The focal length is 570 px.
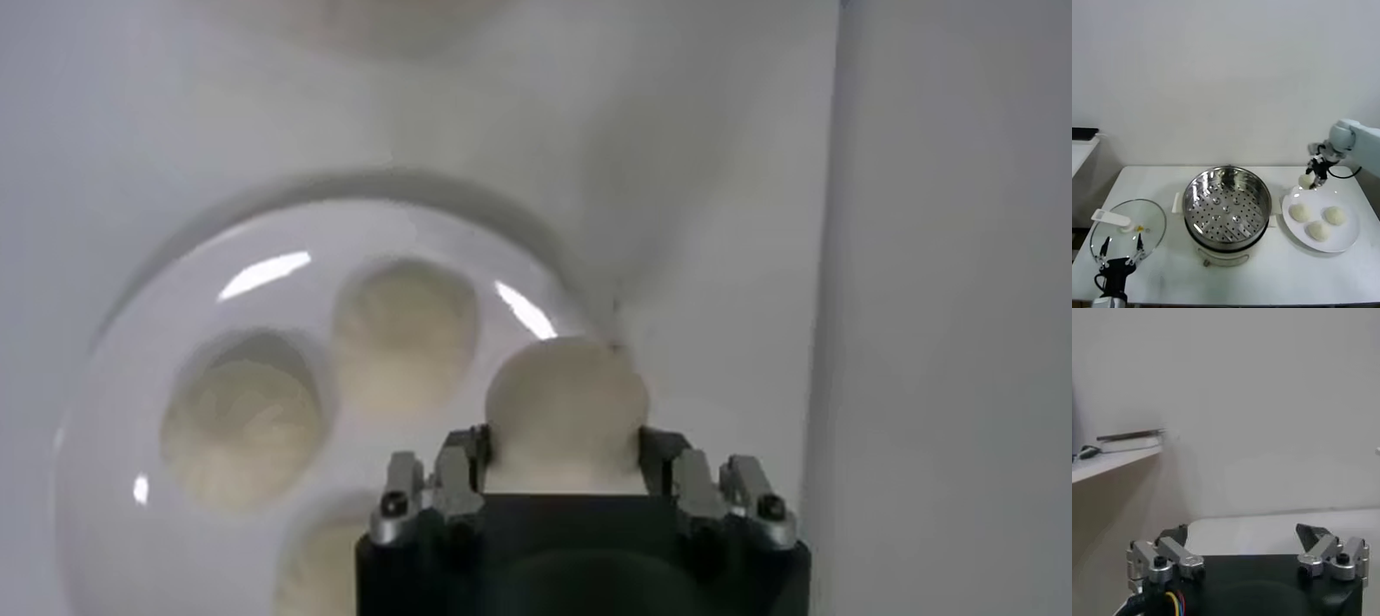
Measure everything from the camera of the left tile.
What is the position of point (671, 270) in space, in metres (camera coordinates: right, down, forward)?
(0.090, -0.025, 0.377)

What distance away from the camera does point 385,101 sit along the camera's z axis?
0.343 m

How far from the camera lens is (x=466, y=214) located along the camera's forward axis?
35.1 centimetres

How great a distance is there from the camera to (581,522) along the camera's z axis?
0.507 feet

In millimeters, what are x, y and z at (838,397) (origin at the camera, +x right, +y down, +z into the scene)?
(206, 60, 386)

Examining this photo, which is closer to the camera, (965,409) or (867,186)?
(965,409)

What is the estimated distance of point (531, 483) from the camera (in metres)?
0.222

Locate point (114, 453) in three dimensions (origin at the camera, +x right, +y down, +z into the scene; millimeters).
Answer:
(-220, 76, 295)

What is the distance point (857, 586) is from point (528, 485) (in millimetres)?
275

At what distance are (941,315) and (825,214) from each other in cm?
10.1

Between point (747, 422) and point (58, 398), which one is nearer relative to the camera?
point (58, 398)

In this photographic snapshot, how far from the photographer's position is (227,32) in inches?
12.82

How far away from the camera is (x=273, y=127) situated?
0.330 meters

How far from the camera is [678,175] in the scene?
37.8 cm

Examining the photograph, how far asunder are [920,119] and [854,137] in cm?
4.2

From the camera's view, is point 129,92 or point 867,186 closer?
point 129,92

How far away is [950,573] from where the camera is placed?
31.9 cm

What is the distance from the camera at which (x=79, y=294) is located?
31.0cm

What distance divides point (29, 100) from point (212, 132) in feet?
0.301

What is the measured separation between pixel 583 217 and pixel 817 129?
0.185m

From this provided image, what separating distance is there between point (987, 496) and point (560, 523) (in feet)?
0.974
